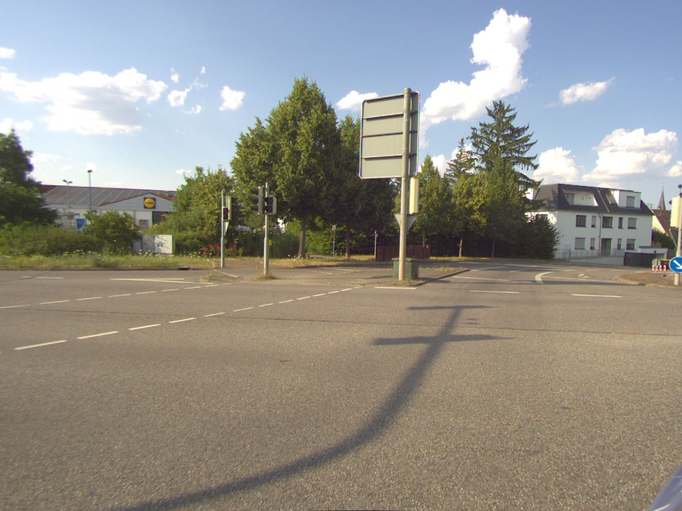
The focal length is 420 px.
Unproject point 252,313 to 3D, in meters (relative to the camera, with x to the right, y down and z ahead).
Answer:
(-1.69, 1.08, 8.22)

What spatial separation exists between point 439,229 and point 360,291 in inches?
970

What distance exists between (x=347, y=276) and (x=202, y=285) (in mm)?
5244

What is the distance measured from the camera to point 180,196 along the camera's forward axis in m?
39.6

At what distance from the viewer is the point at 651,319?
8207 mm

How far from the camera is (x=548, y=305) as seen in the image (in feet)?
32.0

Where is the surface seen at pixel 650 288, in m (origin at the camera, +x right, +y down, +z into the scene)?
(10.43, 1.09, 13.85)

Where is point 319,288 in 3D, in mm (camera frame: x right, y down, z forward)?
(-623, 922, 12324)

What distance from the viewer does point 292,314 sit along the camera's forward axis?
819 centimetres

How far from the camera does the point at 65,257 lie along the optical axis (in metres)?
17.9

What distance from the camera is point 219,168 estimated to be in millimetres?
30103

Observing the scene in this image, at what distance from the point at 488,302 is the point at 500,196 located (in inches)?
1343

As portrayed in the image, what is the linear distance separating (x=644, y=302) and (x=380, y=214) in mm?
18894

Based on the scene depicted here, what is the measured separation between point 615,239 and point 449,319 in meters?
61.2

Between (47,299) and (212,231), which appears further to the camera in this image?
(212,231)

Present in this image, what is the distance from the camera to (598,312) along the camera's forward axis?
8891 mm

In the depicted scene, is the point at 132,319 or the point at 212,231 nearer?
the point at 132,319

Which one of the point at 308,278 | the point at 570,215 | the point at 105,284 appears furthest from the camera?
the point at 570,215

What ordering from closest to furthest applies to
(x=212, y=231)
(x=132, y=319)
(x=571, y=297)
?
1. (x=132, y=319)
2. (x=571, y=297)
3. (x=212, y=231)

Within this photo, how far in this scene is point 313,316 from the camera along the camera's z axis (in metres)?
8.06

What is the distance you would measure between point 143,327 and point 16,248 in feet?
57.5

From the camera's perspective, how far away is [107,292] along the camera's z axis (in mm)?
10924
